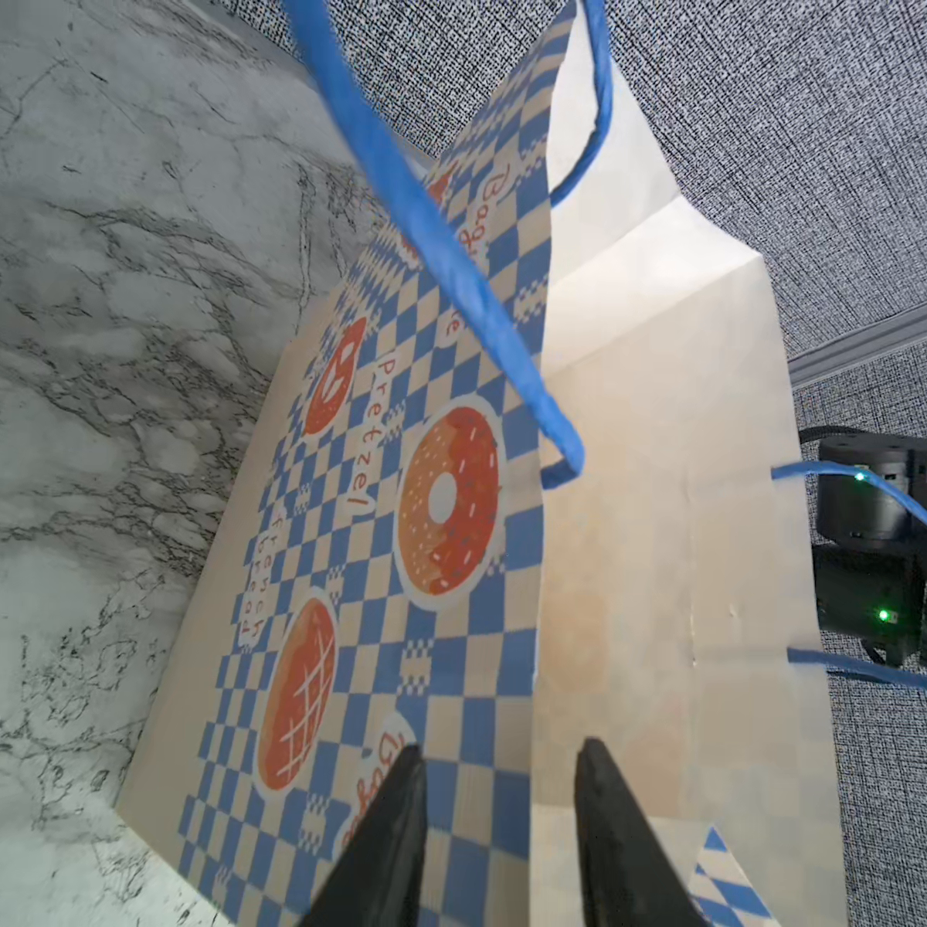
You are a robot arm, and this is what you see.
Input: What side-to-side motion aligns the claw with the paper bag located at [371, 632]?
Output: 3.2 centimeters to the left
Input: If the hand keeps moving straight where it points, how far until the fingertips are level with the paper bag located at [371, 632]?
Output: 4.2 centimeters
